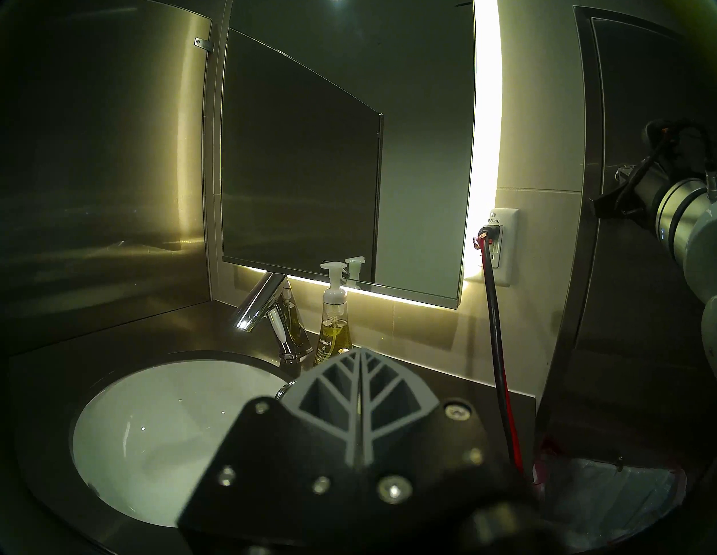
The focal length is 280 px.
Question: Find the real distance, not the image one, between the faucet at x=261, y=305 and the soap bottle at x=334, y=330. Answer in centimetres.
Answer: 13.6 cm

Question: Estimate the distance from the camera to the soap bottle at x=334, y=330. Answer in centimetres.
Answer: 50.6 cm

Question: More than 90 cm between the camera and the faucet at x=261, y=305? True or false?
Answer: false

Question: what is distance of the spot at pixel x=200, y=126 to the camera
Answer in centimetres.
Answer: 74.6 cm

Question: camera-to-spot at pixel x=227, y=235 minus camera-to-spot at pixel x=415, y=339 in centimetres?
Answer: 16.3 cm

